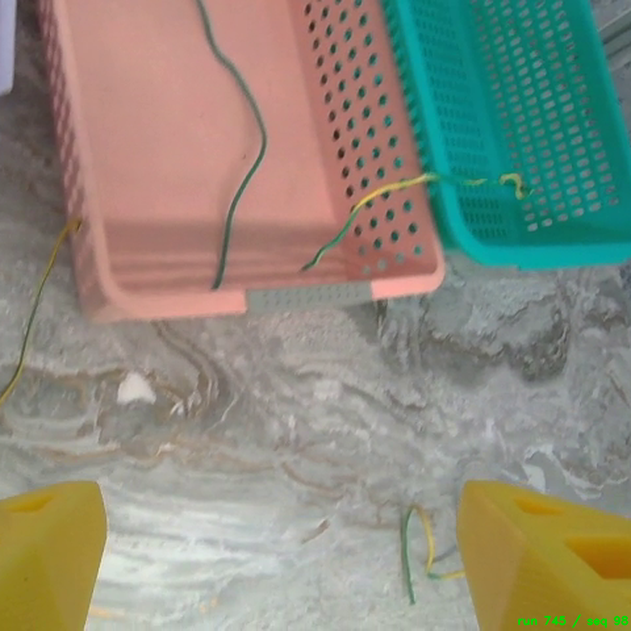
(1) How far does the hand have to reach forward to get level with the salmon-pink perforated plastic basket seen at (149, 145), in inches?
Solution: 10.5 in
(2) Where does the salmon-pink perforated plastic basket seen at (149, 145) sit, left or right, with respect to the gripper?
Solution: left
